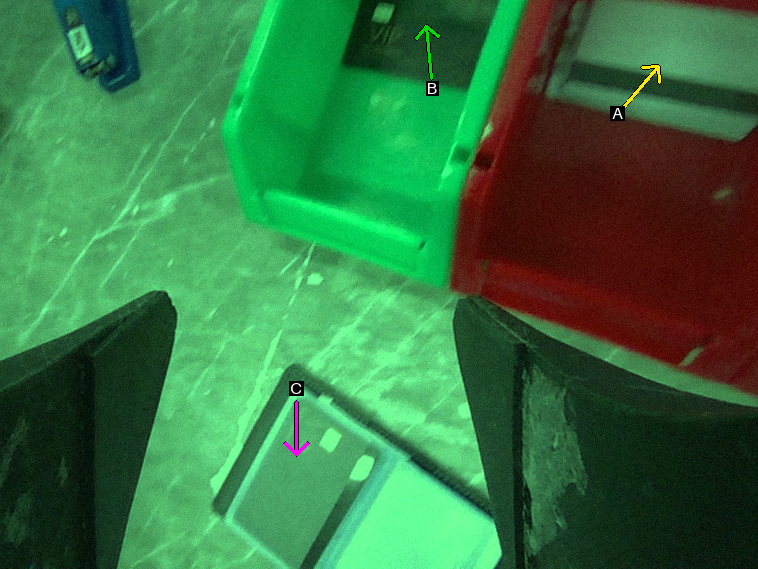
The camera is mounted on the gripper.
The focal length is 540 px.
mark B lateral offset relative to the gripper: 0.056 metres right
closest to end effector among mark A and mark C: mark C
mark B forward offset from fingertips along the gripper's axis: 0.209 metres
